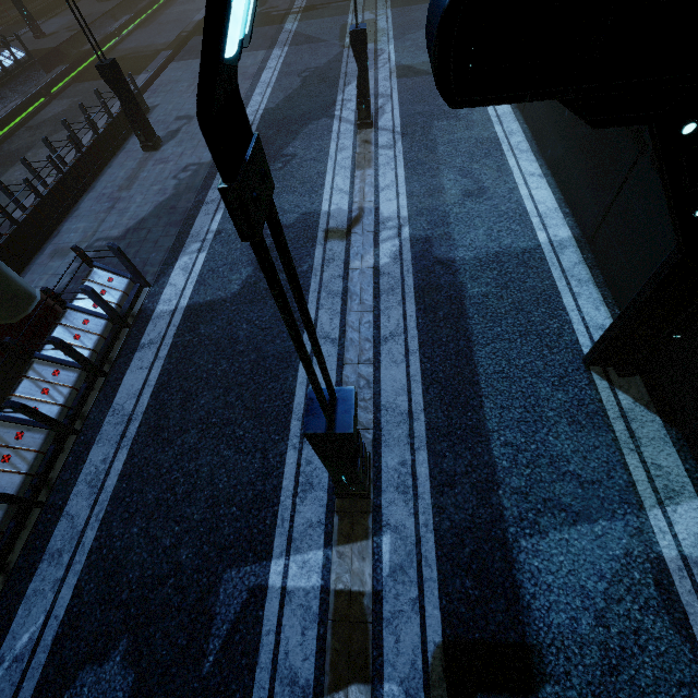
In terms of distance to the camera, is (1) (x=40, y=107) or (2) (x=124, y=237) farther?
(1) (x=40, y=107)

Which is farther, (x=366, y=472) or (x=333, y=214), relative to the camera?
(x=333, y=214)

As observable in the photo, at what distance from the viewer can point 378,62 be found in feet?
47.9

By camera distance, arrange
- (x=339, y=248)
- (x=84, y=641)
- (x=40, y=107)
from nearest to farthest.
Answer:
(x=84, y=641) < (x=339, y=248) < (x=40, y=107)

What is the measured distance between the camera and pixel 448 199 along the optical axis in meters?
8.88

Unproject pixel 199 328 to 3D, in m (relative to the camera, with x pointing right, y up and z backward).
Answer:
(-3.17, 0.43, -7.39)

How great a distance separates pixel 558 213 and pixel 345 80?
10750mm

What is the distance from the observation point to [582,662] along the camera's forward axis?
12.9 feet

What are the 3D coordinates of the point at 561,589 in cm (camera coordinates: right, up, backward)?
(262, -297, -430)

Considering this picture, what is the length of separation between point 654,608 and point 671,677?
62 cm

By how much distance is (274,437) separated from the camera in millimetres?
5832

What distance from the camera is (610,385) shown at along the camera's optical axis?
5.68 meters

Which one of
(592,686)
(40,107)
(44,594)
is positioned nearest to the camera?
(592,686)

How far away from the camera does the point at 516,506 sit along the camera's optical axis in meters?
4.86

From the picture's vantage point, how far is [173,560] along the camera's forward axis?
4977 millimetres

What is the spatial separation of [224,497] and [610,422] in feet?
19.8

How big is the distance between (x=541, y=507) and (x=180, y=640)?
5.06 m

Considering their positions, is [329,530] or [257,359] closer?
[329,530]

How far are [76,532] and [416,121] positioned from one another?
13.4 metres

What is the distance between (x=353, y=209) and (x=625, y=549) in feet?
27.6

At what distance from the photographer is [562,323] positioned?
21.1 feet

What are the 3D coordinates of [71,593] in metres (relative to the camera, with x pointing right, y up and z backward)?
(-3.89, -3.43, -4.89)

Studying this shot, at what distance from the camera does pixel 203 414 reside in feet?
20.4
